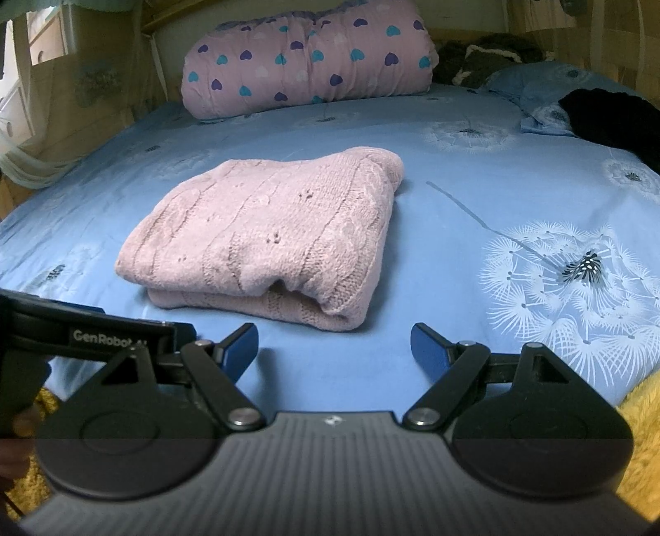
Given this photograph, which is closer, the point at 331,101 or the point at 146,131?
the point at 331,101

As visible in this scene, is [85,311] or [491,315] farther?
[491,315]

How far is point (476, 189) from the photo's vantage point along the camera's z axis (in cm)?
31.4

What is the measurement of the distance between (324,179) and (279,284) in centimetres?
8.3

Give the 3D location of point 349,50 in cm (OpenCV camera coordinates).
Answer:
(4.3, -61.8, 77.2)

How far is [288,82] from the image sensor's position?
0.852 m

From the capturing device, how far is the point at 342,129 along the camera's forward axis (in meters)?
0.595

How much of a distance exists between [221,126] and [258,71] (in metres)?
0.219

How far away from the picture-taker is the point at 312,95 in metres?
0.886

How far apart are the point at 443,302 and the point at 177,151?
0.808m

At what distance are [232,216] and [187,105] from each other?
101.1 cm

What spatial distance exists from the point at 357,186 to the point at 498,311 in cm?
12.3

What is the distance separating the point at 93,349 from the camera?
10.5cm

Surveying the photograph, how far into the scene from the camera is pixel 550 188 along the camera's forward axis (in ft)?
0.983

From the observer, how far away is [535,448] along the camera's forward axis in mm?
39

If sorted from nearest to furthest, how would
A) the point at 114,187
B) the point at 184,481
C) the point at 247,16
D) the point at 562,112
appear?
the point at 184,481, the point at 562,112, the point at 114,187, the point at 247,16

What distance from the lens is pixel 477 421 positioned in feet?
0.166

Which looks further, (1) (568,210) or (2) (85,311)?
(1) (568,210)

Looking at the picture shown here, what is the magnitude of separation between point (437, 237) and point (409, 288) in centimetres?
6.9

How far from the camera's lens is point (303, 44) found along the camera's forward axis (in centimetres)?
79.4

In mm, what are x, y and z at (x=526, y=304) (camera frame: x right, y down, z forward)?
(117, 30, 160)

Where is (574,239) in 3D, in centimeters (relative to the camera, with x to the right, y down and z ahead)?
(21.3, -1.5, 21.2)

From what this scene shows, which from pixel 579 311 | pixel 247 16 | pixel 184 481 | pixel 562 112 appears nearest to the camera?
pixel 184 481
